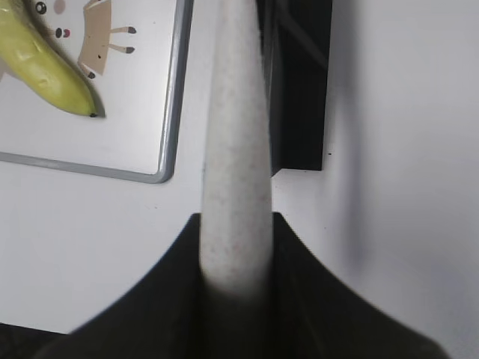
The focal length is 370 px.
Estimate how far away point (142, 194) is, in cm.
30.8
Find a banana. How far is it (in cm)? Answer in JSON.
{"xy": [25, 51], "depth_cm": 27.7}
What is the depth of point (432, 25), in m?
0.263
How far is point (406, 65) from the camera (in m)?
0.268
